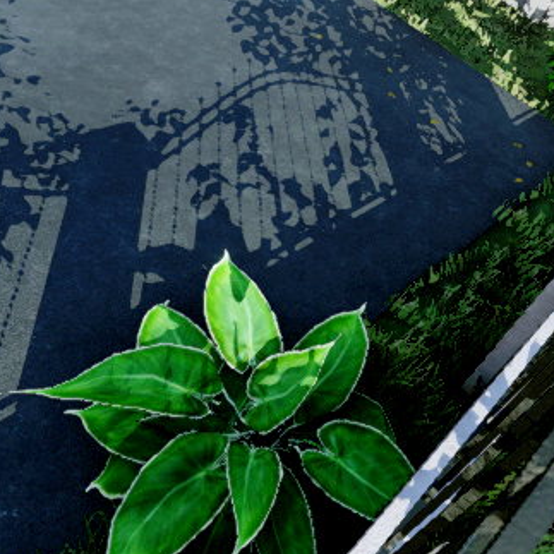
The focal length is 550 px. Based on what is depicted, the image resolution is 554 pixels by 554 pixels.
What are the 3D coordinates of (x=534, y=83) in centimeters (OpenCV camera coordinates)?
(361, -272, 701)

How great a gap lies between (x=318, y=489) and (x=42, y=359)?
1.69 m

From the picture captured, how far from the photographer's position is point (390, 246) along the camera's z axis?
444cm

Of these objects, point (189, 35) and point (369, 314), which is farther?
point (189, 35)

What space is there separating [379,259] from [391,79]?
9.52 ft

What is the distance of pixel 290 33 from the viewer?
20.7 feet

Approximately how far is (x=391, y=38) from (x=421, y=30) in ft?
2.66

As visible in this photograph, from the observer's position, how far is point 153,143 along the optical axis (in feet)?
15.2

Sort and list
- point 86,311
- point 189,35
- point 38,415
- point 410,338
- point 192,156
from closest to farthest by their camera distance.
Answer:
1. point 38,415
2. point 86,311
3. point 410,338
4. point 192,156
5. point 189,35

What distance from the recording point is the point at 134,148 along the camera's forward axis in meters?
4.56

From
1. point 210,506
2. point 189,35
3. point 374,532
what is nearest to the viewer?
point 374,532

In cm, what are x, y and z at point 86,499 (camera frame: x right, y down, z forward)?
(-89, 104, 301)

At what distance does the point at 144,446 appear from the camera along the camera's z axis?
269 cm

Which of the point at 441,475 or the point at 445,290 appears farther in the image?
the point at 445,290

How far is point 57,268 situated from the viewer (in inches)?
148

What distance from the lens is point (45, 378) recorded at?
3.33m

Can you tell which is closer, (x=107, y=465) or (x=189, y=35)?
(x=107, y=465)

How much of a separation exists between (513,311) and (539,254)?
2.08 feet

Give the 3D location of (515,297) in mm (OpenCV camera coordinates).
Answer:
(1985, 163, 4417)

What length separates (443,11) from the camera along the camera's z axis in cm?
747

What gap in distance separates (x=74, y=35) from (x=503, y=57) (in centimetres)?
559

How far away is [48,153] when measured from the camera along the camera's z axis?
14.3ft

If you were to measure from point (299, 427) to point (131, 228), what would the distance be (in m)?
1.94
